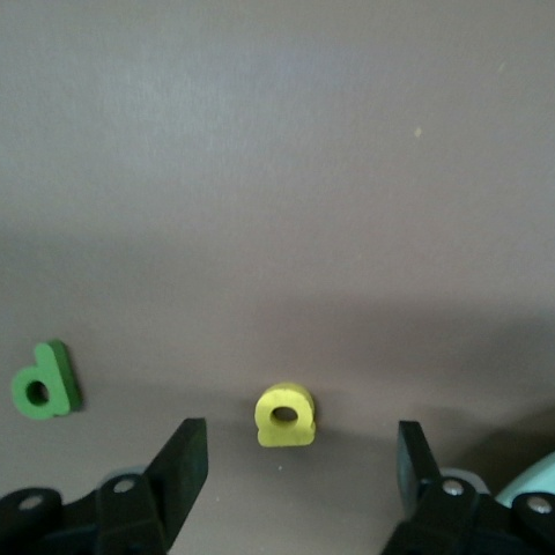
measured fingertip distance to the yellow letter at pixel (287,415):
31 millimetres
